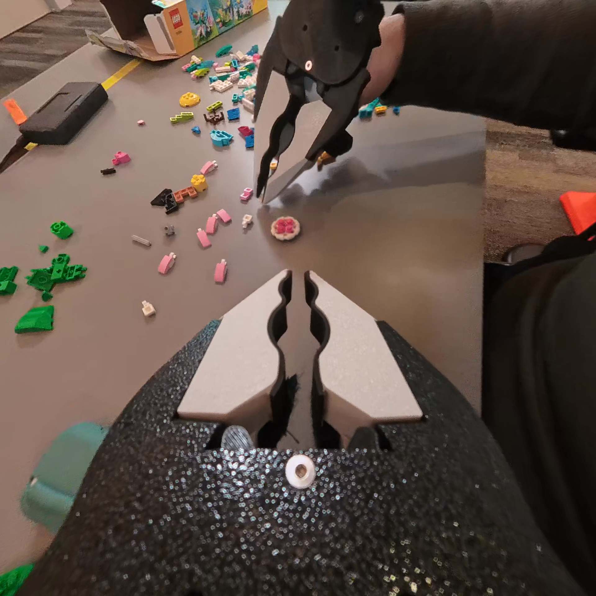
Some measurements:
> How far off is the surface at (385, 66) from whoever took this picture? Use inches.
8.7 in
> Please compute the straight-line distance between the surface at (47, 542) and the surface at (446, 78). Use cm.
46.0 cm
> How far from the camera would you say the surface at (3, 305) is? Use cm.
23.2 cm
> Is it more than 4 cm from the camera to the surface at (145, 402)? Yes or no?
yes
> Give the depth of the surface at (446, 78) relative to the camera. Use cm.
23.0 cm
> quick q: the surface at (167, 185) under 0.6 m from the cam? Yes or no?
yes
